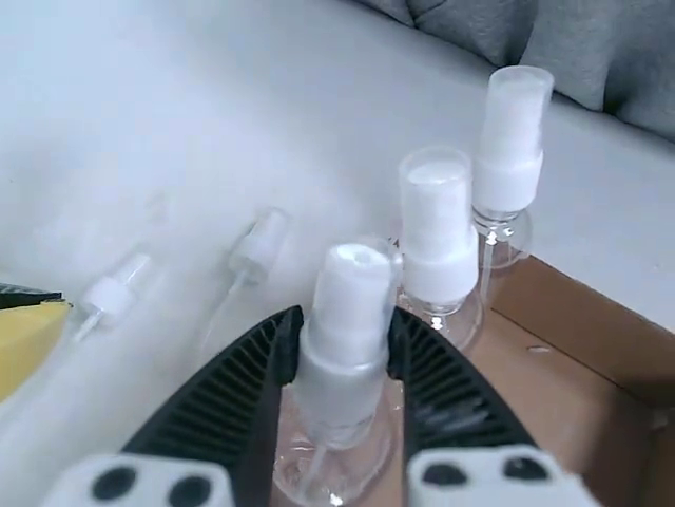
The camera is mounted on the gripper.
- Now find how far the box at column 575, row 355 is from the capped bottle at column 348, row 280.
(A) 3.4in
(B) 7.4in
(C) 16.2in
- B
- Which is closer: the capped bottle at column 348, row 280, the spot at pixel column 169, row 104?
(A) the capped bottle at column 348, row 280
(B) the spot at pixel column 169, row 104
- A
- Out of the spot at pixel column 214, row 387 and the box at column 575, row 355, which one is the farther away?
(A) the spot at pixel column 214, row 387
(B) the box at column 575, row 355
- B
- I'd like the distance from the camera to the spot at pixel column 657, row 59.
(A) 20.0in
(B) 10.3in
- B
